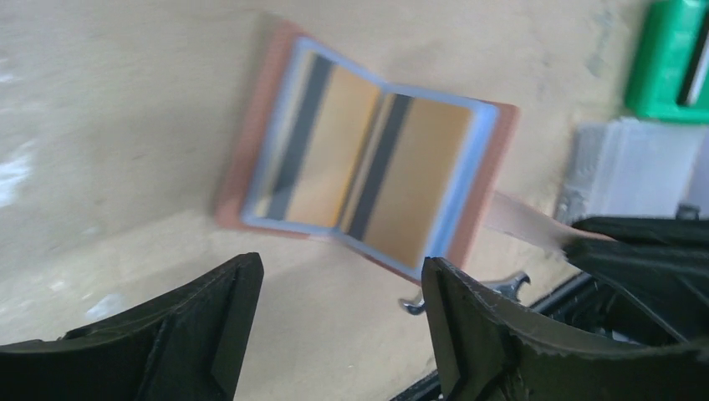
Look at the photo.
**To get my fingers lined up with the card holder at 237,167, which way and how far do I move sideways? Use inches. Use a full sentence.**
In the left-right direction, the card holder at 237,167 is displaced from the claw by 2 in to the left.

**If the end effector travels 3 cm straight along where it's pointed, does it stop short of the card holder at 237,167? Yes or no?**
Yes.

